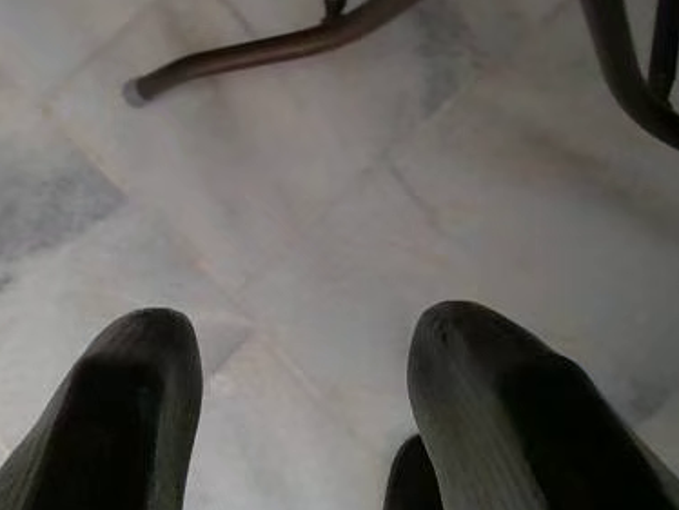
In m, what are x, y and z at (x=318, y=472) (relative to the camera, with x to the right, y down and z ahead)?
(-0.019, 0.193, 0.654)

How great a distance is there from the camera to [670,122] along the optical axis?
557mm

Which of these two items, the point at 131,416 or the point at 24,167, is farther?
the point at 24,167

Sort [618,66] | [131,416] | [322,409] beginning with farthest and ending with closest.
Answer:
1. [322,409]
2. [618,66]
3. [131,416]

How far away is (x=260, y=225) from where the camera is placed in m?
0.70

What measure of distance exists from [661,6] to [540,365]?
57.1cm

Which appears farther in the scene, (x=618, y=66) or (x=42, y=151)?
(x=42, y=151)

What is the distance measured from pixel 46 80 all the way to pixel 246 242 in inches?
11.06

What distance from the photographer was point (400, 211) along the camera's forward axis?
0.71 metres

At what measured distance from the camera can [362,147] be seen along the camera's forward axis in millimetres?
720

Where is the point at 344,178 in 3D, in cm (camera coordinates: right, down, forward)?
(0.3, -7.2, 71.3)

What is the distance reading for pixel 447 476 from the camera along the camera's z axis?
92 millimetres

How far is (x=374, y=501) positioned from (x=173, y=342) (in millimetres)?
603

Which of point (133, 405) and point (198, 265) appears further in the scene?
point (198, 265)

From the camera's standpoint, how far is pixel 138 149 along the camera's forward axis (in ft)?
2.37

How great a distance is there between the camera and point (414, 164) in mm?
716

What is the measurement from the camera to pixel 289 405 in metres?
0.67

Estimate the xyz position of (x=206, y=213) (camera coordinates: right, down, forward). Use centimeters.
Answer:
(-12.8, -4.0, 70.6)

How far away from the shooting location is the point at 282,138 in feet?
2.37

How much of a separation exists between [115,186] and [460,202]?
33.1 cm

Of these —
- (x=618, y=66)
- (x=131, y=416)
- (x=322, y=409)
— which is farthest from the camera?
(x=322, y=409)

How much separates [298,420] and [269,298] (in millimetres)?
114

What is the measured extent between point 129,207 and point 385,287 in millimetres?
257
